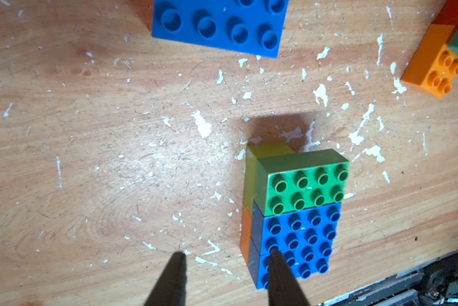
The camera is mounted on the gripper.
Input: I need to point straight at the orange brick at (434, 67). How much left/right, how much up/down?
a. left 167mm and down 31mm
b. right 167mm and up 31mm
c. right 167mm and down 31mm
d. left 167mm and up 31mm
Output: b. right 167mm and up 31mm
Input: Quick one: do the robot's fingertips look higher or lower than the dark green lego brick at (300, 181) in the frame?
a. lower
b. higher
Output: a. lower
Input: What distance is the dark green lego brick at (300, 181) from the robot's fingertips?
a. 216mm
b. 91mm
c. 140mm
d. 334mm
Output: b. 91mm
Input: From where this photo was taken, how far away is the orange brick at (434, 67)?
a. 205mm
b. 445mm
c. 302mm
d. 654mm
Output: a. 205mm
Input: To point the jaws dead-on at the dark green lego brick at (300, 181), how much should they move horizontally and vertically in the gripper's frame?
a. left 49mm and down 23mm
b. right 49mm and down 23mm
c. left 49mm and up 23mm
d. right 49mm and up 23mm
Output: b. right 49mm and down 23mm
